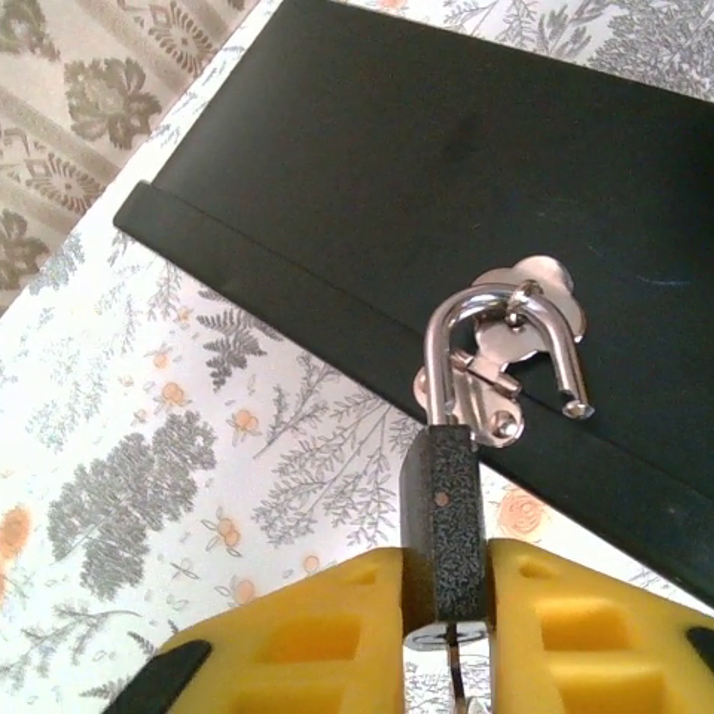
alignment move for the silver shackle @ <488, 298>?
8 millimetres right and 35 millimetres up
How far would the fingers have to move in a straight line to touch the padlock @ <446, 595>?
17 millimetres
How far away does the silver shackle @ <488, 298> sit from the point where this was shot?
106 millimetres
